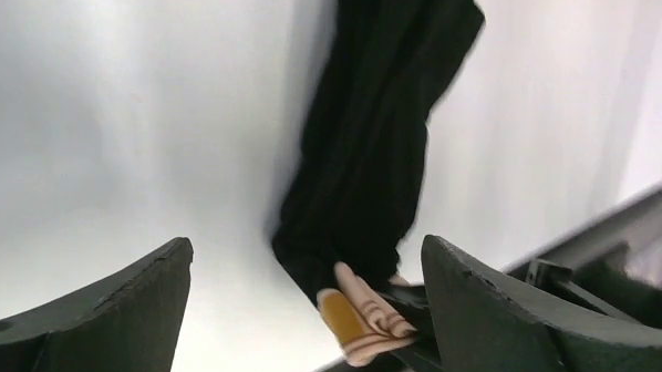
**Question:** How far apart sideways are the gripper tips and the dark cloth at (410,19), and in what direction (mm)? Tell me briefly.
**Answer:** About 47 millimetres right.

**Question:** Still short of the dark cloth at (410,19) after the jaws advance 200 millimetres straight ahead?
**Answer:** No.

